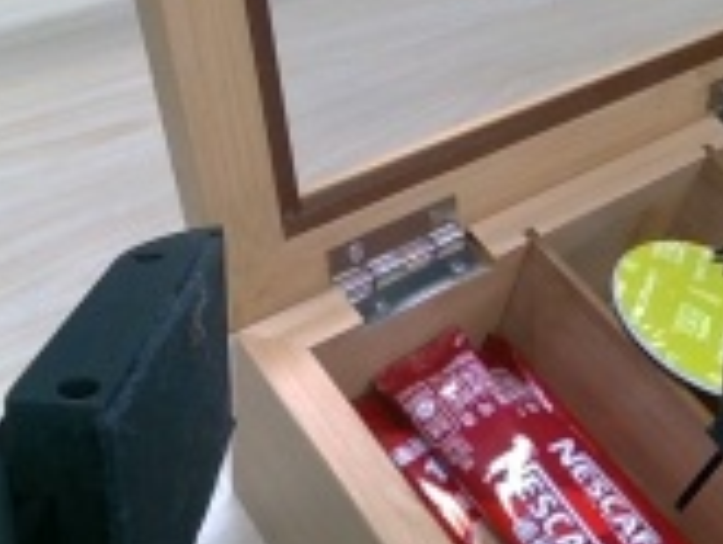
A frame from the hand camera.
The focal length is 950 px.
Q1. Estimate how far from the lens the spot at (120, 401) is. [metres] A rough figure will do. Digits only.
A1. 0.07

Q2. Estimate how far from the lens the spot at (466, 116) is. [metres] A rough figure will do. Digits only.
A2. 0.24

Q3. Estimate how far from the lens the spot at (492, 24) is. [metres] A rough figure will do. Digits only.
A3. 0.24

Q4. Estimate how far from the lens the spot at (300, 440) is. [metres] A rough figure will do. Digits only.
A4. 0.20

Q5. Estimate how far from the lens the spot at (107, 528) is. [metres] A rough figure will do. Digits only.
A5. 0.07

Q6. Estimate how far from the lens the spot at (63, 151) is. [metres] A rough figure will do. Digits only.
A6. 0.35

